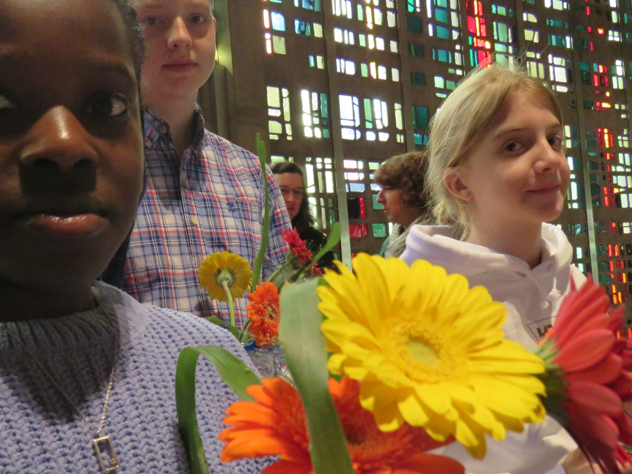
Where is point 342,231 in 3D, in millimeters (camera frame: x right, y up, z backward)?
(179, 33, -4774)

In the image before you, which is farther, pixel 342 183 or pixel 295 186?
pixel 342 183

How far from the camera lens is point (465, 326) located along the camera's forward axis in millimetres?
292

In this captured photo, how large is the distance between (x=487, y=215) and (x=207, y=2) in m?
0.69

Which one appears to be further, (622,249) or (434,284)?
(622,249)

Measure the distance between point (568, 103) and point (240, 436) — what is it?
24.1 ft

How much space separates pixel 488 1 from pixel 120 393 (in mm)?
6303

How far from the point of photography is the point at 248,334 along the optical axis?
1010 mm

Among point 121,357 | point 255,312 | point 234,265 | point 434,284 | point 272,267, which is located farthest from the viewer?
point 272,267

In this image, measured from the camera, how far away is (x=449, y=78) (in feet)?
19.1

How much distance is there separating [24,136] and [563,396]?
0.40 m

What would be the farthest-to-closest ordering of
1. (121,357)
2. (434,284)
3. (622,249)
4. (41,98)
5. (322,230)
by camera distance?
1. (622,249)
2. (322,230)
3. (121,357)
4. (41,98)
5. (434,284)

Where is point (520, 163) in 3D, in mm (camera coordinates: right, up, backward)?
(364, 131, -1290)

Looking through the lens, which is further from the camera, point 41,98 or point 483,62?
point 483,62

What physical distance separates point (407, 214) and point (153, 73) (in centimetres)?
159

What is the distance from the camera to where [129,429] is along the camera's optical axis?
60 cm

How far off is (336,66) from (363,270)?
4892 millimetres

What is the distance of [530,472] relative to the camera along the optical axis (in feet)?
3.54

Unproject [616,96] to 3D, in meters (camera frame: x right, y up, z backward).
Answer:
(3.09, 1.44, -7.53)

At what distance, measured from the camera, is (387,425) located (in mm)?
255

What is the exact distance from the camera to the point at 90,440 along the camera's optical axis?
1.88 ft

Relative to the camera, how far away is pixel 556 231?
4.92 feet

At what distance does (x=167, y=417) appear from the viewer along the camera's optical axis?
0.63 metres
